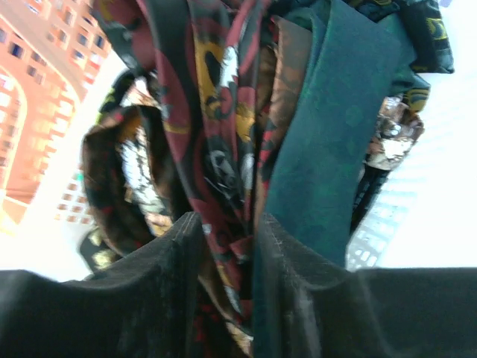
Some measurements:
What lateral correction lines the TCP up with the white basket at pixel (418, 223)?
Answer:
0.104 m to the right
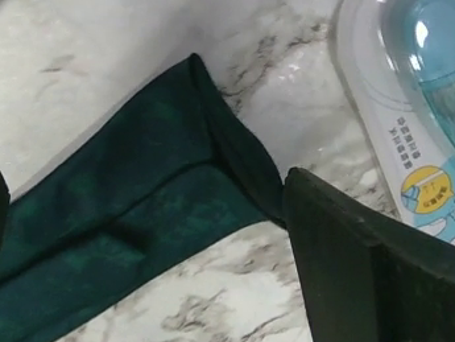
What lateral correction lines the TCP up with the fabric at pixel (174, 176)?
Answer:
0.012 m to the right
